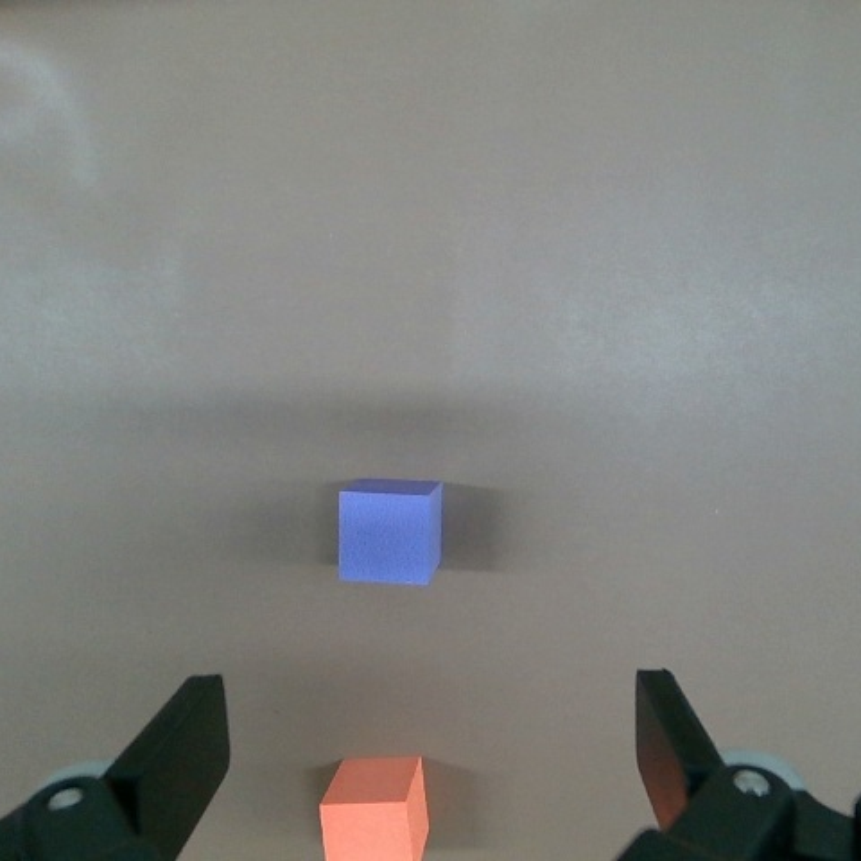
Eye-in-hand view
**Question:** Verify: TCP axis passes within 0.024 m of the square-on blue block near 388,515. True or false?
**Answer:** False

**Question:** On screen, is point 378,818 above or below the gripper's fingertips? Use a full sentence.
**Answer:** In the image, point 378,818 is below the gripper's fingertips.

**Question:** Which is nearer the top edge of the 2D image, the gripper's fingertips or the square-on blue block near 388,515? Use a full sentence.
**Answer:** The square-on blue block near 388,515 is closer to the top edge than the gripper's fingertips.

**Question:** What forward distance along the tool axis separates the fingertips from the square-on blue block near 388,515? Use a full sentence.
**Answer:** The forward offset of the square-on blue block near 388,515 from the gripper's fingertips along the tool axis is 0.287 m.

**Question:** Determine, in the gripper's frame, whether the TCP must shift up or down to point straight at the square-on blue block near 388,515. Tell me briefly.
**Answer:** Move the gripper down.

